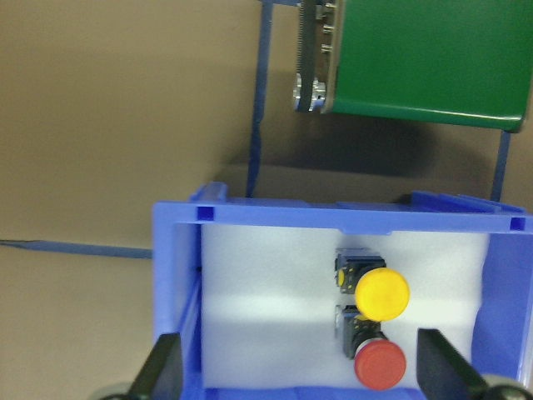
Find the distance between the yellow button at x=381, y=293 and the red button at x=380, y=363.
about 5.2 centimeters

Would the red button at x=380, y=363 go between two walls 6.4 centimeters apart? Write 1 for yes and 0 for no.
1

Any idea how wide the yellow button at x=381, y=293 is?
about 3.9 centimeters

